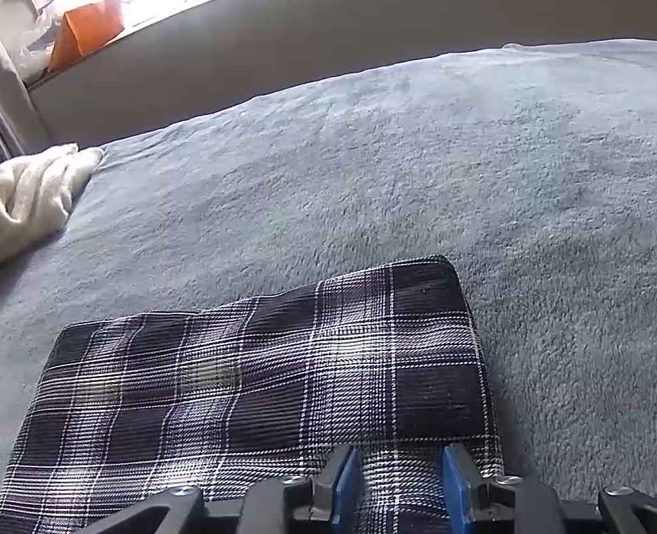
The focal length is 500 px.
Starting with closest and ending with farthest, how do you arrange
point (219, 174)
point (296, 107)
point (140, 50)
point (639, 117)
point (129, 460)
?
point (129, 460) < point (639, 117) < point (219, 174) < point (296, 107) < point (140, 50)

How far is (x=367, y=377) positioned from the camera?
0.575 feet

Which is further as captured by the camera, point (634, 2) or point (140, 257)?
point (634, 2)

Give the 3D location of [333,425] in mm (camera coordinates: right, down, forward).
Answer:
(1, 54, 165)

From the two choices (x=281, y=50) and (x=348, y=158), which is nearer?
(x=348, y=158)

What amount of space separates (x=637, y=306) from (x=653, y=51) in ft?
1.38

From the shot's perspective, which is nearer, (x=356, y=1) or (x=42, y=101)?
(x=356, y=1)

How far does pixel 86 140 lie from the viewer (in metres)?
1.36

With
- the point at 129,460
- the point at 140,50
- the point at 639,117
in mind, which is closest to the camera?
the point at 129,460

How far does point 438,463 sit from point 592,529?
2.99 inches

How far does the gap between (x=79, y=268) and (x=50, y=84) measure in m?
1.23

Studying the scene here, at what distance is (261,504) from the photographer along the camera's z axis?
3.18 inches

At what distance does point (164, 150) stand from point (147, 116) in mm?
860

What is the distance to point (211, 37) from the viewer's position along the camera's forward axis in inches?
46.58

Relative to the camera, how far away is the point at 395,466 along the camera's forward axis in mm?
147

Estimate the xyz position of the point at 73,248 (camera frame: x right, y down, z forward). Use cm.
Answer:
(-24.6, -2.5, 43.5)

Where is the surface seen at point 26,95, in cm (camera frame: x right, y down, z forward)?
(-91.7, -54.3, 124.0)

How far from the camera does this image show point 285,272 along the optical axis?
0.29 meters

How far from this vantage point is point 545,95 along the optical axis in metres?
0.39

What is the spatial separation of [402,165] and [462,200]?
7.0 cm

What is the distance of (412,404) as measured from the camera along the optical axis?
161 millimetres

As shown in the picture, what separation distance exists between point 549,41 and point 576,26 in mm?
82

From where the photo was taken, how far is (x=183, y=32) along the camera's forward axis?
46.45 inches
